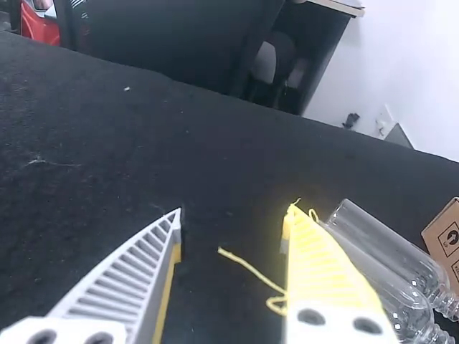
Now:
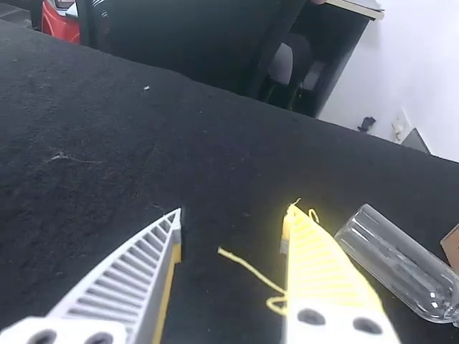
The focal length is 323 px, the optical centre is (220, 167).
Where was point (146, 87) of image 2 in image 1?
[126, 88]
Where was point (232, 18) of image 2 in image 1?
[212, 17]
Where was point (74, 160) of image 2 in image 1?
[52, 163]
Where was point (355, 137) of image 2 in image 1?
[336, 133]
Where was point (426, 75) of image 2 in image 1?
[406, 71]
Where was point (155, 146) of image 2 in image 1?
[137, 147]
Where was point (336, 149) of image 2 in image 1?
[318, 145]
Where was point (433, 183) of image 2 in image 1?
[413, 176]
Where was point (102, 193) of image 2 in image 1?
[81, 196]
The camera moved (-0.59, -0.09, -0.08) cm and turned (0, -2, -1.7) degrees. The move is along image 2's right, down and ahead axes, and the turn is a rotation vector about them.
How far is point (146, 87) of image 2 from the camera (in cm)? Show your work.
Match in image 1: (126, 88)
Lens distortion: small
Corrected for the turn = (126, 88) rotated by (0, 2, 1.7) degrees = (140, 86)
Parallax in x = 140 − 146 = -6 px, too small to triangulate
Depth by eye ≈ 39.9 cm
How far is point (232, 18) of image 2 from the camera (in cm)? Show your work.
Match in image 1: (212, 17)
Lens distortion: small
Corrected for the turn = (212, 17) rotated by (0, 2, 1.7) degrees = (228, 17)
Parallax in x = 228 − 232 = -4 px, too small to triangulate
Depth by eye ≈ 61.3 cm
